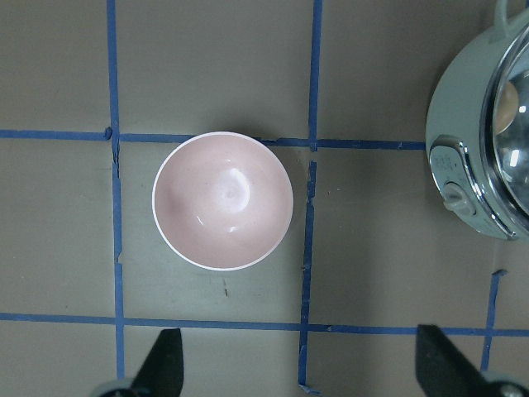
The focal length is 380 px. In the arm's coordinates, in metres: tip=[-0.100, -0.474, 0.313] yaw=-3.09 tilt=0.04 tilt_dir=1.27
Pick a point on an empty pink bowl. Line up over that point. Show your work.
Empty pink bowl: at (222, 202)
Spot straight below the gripper: (281, 217)
Gap right in the picture ≈ -0.072 m
Gap up in the picture ≈ 0.010 m
Picture right, in the arm's axes = (cos(yaw), sin(yaw)) = (cos(-3.09), sin(-3.09)) = (-0.999, -0.052)
Picture up, in the arm's axes = (-sin(yaw), cos(yaw)) = (0.052, -0.999)
Move = gap right × picture right + gap up × picture up = -0.072 × (-0.999, -0.052) + 0.010 × (0.052, -0.999) = (0.072, -0.006) m
Target = tip + move = (-0.100, -0.474) + (0.072, -0.006) = (-0.028, -0.480) m
Distance to move = √(0.072² + (-0.006)²) = 0.072 m
Already lined up (within 0.02 m)? 0.072 ≥ 0.02, so no
